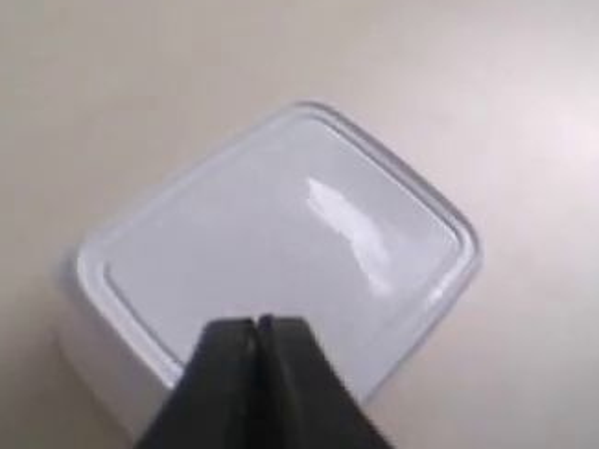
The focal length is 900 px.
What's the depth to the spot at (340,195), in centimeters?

44.2 centimeters

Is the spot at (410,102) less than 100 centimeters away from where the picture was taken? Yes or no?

Yes

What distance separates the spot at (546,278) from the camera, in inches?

21.5 inches

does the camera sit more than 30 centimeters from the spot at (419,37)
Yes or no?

Yes

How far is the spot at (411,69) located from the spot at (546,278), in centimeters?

17.3 centimeters

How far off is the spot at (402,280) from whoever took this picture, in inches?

16.7 inches

